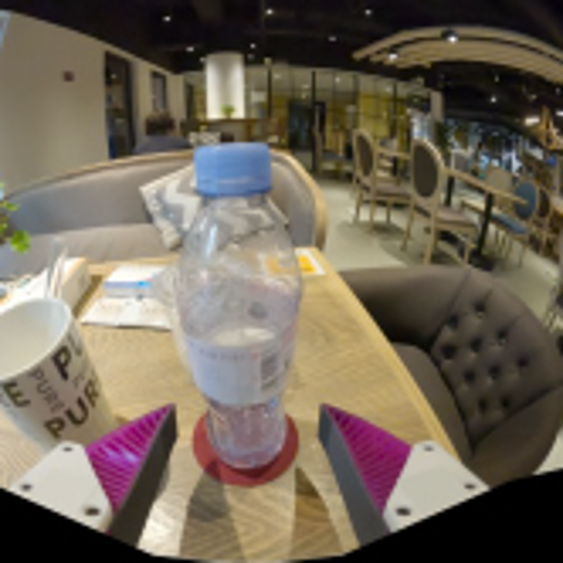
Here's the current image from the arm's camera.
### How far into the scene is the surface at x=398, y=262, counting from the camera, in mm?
2264 mm

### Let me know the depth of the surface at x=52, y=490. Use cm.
5.0 cm

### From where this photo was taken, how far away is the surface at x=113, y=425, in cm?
19.0 cm

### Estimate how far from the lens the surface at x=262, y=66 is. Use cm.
458.1 cm

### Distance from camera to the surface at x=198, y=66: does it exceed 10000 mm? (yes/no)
no

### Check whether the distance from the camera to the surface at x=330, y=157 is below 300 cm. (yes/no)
no

